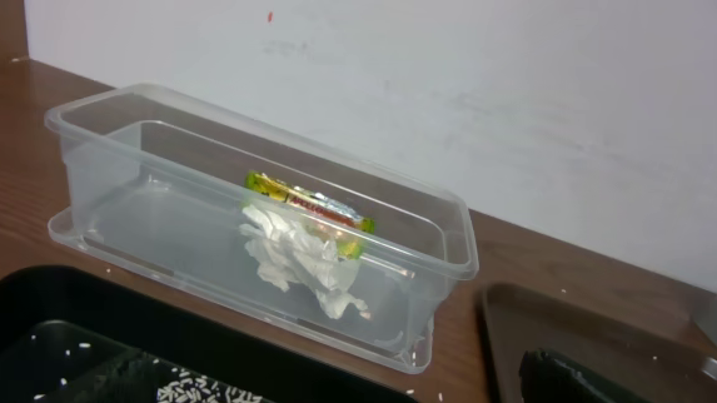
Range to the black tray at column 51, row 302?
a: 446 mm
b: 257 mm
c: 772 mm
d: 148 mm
b

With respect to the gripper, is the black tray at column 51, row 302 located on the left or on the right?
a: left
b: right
a

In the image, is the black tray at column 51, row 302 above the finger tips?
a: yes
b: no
a

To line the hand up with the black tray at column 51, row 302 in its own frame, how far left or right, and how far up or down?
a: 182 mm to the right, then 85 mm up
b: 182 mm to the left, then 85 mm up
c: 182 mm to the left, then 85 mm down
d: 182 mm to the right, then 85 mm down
c

